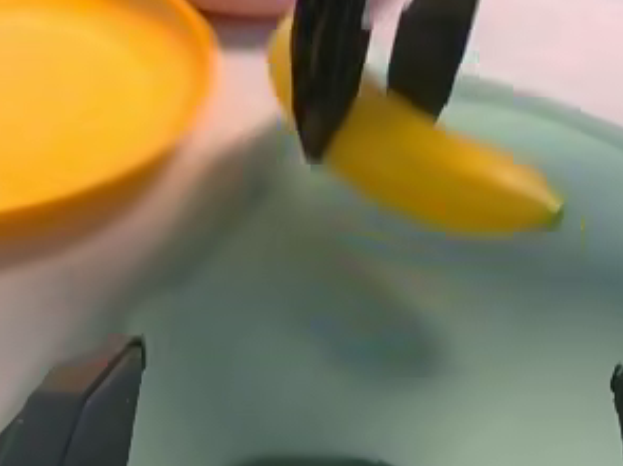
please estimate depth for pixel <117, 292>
I'd say 12.4in.
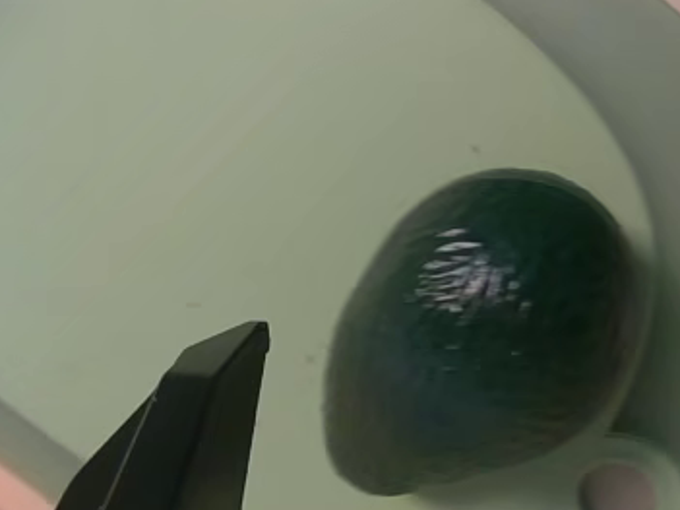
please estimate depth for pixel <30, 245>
I'd say 10.1in.
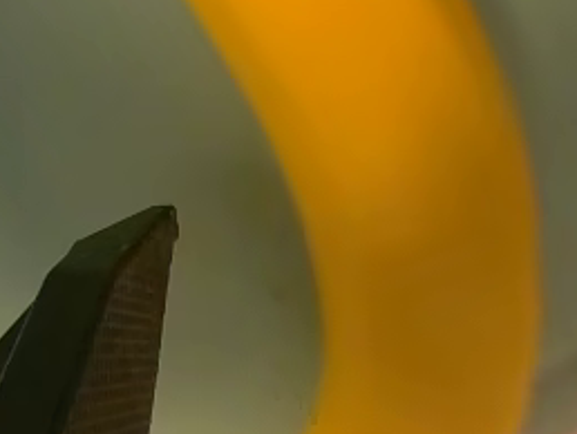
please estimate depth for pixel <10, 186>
I'd say 5.6in.
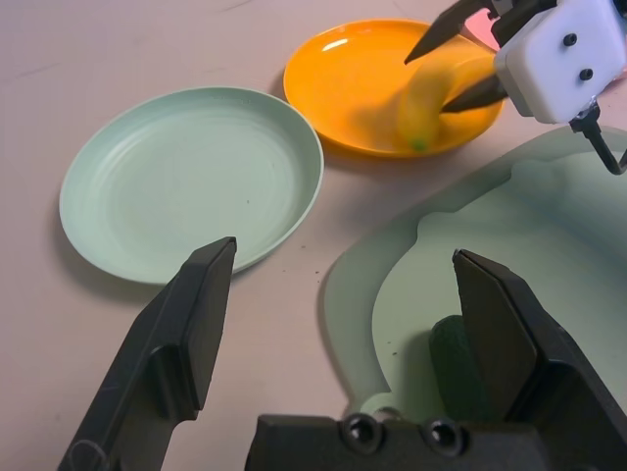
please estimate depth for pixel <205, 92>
I'd say 14.0in.
